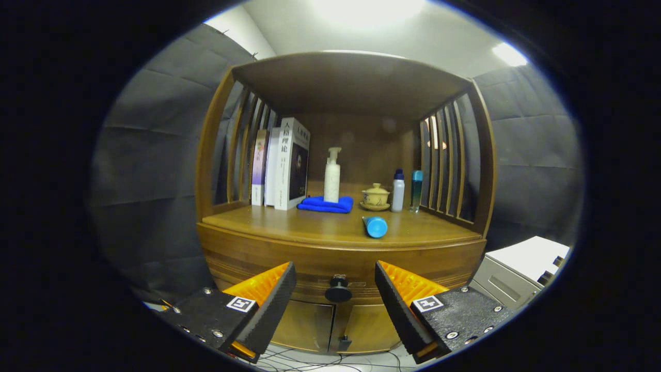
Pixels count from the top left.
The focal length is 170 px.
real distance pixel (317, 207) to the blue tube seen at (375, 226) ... 20.2 cm
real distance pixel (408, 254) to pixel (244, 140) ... 43.7 cm
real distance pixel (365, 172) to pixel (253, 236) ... 43.4 cm
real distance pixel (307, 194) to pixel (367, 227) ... 36.0 cm
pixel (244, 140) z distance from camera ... 35.7 cm
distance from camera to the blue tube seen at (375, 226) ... 23.7 cm
